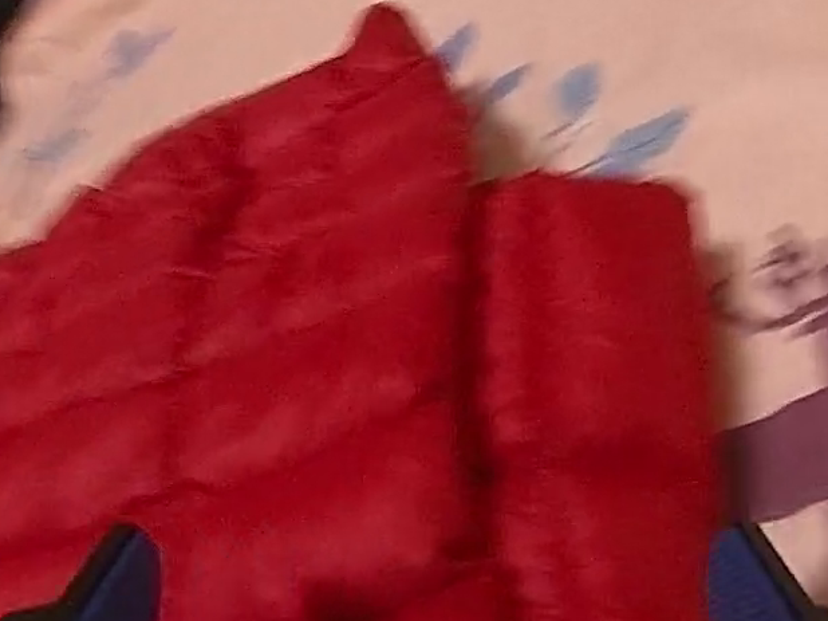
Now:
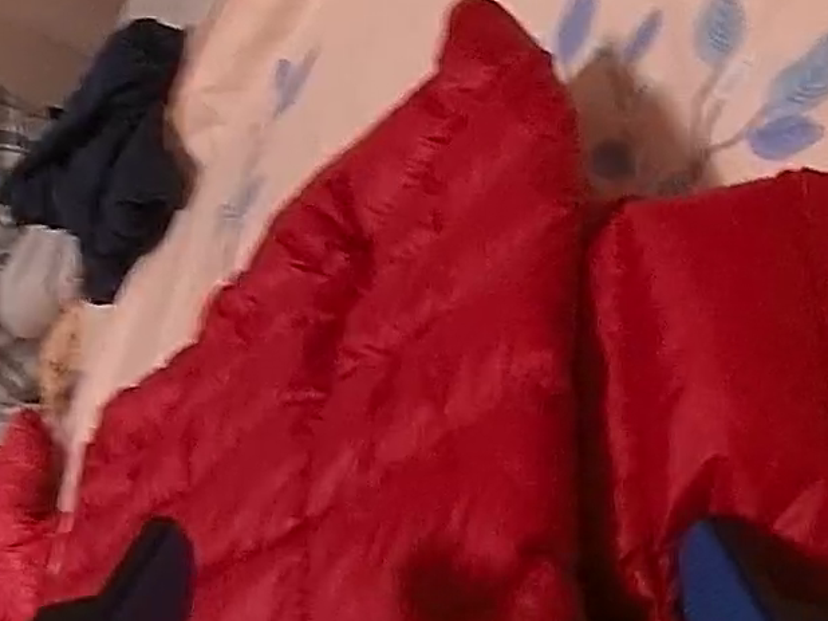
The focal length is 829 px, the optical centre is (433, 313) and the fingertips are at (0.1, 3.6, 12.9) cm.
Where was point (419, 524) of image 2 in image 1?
[311, 379]
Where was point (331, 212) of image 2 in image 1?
[217, 144]
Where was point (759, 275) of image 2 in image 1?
[642, 241]
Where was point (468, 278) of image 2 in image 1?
[369, 202]
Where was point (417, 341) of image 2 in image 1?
[314, 241]
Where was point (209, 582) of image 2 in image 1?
[60, 419]
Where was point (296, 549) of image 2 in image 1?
[169, 393]
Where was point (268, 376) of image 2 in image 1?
[143, 257]
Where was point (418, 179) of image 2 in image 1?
[317, 130]
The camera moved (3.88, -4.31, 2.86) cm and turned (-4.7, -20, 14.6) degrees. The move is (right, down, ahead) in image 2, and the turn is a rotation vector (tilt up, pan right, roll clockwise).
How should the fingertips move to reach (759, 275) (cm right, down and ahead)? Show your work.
Match in image 1: (642, 241)
Lens distortion: significant, but it mostly cancels in the depth
Without the rotation = (642, 241) rotated by (4.7, 20, -14.6) degrees = (956, 53)
Shift in y = 53 - 275 = -222 px
Pixels from centre = 53 - 313 = -260 px
Depth = (focal length × move down - pixels from centre × move ahead) / shift = (829 × (-4.31) - (-260) × 2.86) / (-222) = (-3572.99 - (-743.6)) / (-222) = -2829.39 / (-222) = 12.7 cm
Right of the camera ≈ 5.3 cm
Down from the camera ≈ -0.6 cm
From the fingertips = (right, down, depth) - fingertips = (5.3, -0.6, 12.7) - (0.1, 3.6, 12.9) = (5.2, -4.2, -0.2) cm
Between the fingers? no
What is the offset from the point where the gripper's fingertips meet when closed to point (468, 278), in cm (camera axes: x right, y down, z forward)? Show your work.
Match in image 1: (369, 202)
Lens distortion: small
Without the rotation = (369, 202) rotated by (4.7, 20, -14.6) degrees = (625, 110)
Shift in y = 110 - 278 = -168 px
Pixels from centre = 110 - 313 = -203 px
Depth = (focal length × move down - pixels from centre × move ahead) / shift = (829 × (-4.31) - (-203) × 2.86) / (-168) = (-3572.99 - (-580.58)) / (-168) = -2992.41 / (-168) = 17.8 cm
Right of the camera = (x - centre x) × depth / focal length = (468 - 433) × 17.8 / 829 = 0.8 cm
Down from the camera = (y - centre y) × depth / focal length = (278 - 313) × 17.8 / 829 = -0.8 cm
From the fingertips = (right, down, depth) - fingertips = (0.8, -0.8, 17.8) - (0.1, 3.6, 12.9) = (0.7, -4.4, 4.9) cm
Between the fingers? no
